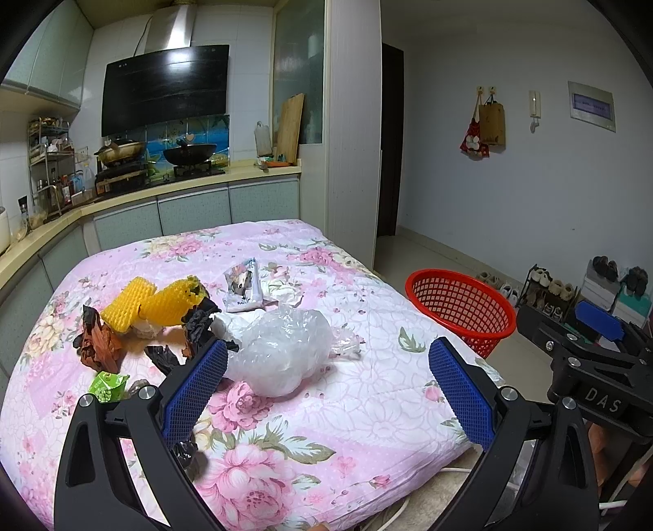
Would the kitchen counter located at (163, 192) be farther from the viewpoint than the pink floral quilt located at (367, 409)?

yes

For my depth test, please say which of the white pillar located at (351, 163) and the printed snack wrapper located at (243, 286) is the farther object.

white pillar

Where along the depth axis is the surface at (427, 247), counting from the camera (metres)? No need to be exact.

2.32

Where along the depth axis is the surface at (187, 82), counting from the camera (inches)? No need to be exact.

41

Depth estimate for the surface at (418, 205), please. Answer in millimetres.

2314

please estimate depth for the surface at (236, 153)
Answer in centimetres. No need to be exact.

151

